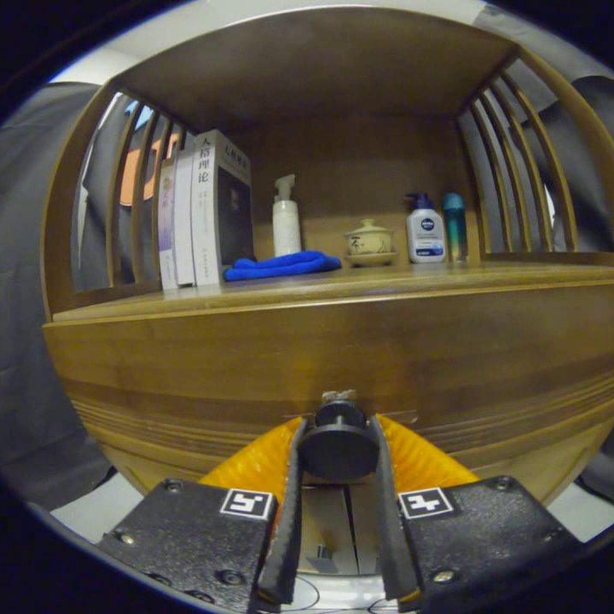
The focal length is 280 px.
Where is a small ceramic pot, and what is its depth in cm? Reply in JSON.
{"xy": [367, 240], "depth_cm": 39.1}
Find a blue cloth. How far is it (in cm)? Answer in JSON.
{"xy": [298, 263], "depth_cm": 34.2}
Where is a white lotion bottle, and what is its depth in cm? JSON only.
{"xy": [284, 216], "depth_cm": 41.2}
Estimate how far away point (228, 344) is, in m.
0.131
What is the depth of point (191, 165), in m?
0.293
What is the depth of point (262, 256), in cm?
47.7
